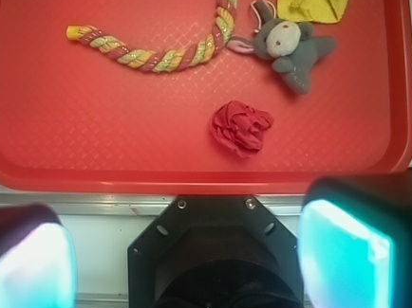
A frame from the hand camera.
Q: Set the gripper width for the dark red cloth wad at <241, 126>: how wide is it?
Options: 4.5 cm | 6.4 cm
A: 4.5 cm
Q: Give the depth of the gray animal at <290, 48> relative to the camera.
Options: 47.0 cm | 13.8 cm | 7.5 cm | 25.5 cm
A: 25.5 cm
